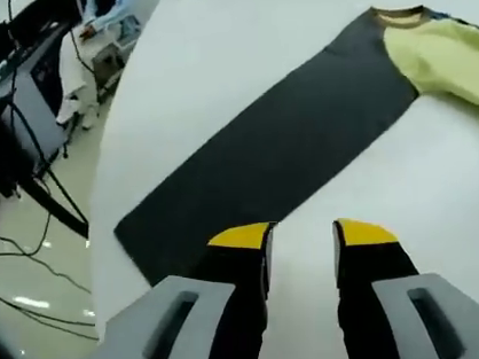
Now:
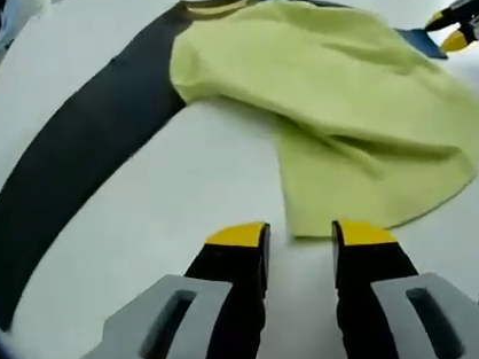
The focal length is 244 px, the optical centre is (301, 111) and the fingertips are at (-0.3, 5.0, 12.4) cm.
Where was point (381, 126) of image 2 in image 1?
out of view
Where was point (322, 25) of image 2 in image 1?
out of view
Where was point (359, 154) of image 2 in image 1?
out of view
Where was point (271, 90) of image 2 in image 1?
out of view
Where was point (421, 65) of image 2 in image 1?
out of view
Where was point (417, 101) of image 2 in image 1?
out of view
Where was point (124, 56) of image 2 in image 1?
[336, 47]
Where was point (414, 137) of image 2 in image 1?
out of view
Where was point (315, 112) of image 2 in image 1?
out of view
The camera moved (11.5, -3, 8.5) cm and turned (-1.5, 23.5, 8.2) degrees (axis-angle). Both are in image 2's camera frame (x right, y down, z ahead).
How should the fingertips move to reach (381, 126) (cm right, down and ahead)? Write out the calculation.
Same point in image 1: out of view, so can't triangulate
Estimated depth ≈ 18.8 cm
Right of the camera = (x - centre x) × depth / focal length = (381 - 301) × 18.8 / 244 = 6.2 cm
Down from the camera = (y - centre y) × depth / focal length = (126 - 111) × 18.8 / 244 = 1.2 cm
From the fingertips = (right, down, depth) - fingertips = (6.2, 1.2, 18.8) - (-0.3, 5.0, 12.4) = (6.5, -3.8, 6.4) cm
Is that point where the fingertips would close? no
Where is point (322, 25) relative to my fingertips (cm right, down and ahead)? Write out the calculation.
Same point in image 1: out of view, so can't triangulate
Estimated depth ≈ 31.7 cm
Right of the camera ≈ 2.8 cm
Down from the camera ≈ -11.7 cm
From the fingertips = (right, down, depth) - fingertips = (2.8, -11.7, 31.7) - (-0.3, 5.0, 12.4) = (3.1, -16.7, 19.3) cm
Is that point where the fingertips would close? no
